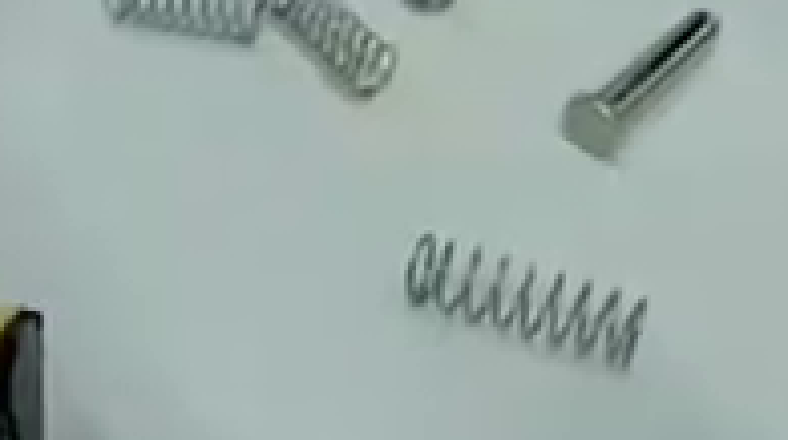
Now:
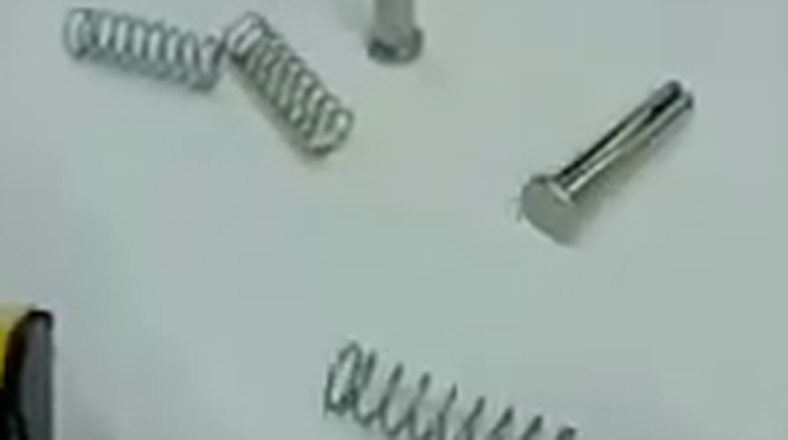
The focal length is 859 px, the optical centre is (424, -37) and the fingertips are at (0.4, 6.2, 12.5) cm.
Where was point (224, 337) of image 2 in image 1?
[282, 266]
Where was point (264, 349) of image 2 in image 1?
[323, 273]
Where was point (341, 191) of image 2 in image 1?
[385, 130]
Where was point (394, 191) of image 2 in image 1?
[435, 128]
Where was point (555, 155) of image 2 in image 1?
[595, 76]
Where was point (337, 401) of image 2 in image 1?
[419, 289]
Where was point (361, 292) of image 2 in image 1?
[413, 215]
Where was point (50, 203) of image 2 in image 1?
[94, 165]
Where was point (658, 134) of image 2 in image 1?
[691, 56]
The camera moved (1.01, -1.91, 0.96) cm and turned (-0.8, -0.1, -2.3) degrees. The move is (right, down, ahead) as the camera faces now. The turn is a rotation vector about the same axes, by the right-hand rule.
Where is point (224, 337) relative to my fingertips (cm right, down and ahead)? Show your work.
Match in image 1: (282, 266)
Lens distortion: too large to triangulate
Depth by eye ≈ 18.0 cm
Right of the camera ≈ -4.6 cm
Down from the camera ≈ 8.6 cm
Offset = (right, down, depth) - fingertips = (-4.6, 8.6, 18.0) - (0.4, 6.2, 12.5) = (-5.0, 2.4, 5.5) cm
Between the fingers? no
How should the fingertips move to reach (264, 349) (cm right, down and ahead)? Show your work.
Match in image 1: (323, 273)
Lens distortion: too large to triangulate
Depth by eye ≈ 17.8 cm
Right of the camera ≈ -3.6 cm
Down from the camera ≈ 8.7 cm
Offset = (right, down, depth) - fingertips = (-3.6, 8.7, 17.8) - (0.4, 6.2, 12.5) = (-4.0, 2.5, 5.3) cm
Between the fingers? no
